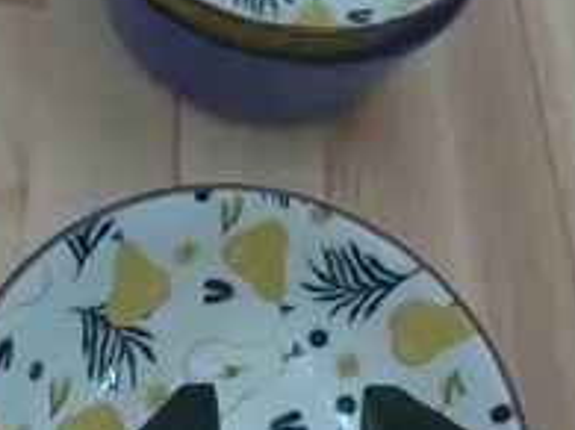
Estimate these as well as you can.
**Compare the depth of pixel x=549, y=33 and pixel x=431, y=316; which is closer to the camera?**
pixel x=431, y=316

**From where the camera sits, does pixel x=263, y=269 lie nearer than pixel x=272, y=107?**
yes

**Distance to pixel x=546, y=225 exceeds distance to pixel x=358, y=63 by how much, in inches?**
1.8 inches

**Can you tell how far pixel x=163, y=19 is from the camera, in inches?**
9.9 inches

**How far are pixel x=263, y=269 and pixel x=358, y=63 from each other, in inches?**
2.7 inches

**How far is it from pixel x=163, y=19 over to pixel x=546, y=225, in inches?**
5.4 inches

